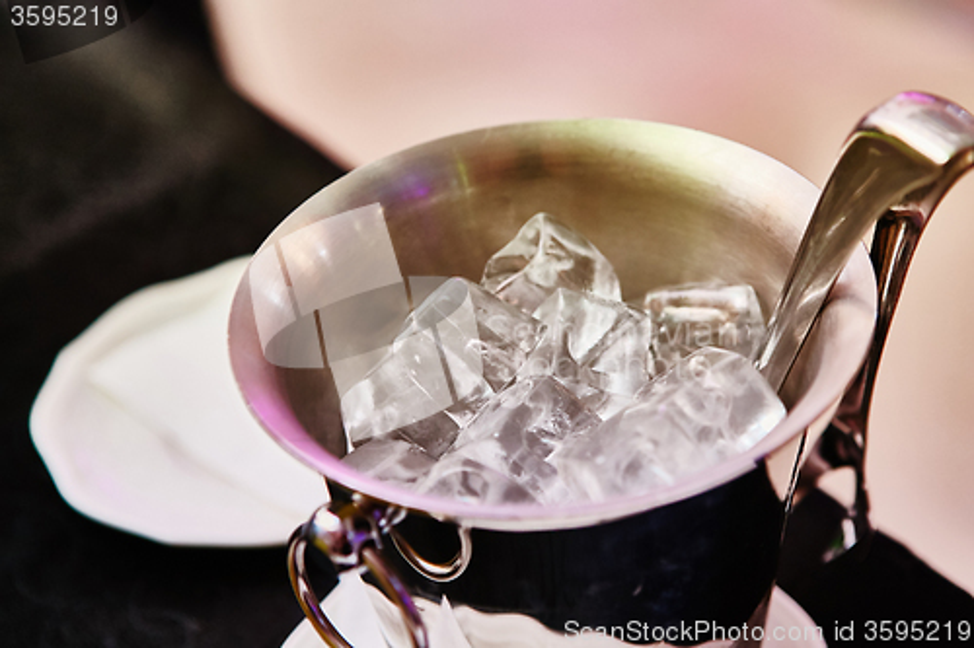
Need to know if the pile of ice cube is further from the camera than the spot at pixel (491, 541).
Yep
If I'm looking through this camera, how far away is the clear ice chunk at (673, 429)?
Approx. 10.3 inches
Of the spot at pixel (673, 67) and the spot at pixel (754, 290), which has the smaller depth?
The spot at pixel (754, 290)
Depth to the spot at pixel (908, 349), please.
Approx. 14.9 inches
